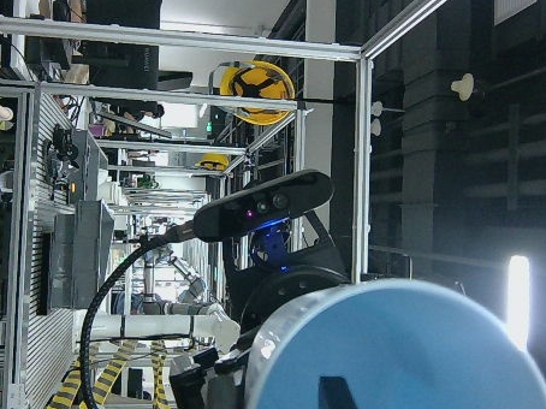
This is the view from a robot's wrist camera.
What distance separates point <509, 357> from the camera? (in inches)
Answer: 7.1 in
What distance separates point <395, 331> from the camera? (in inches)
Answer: 7.8 in
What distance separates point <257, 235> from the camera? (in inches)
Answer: 12.8 in
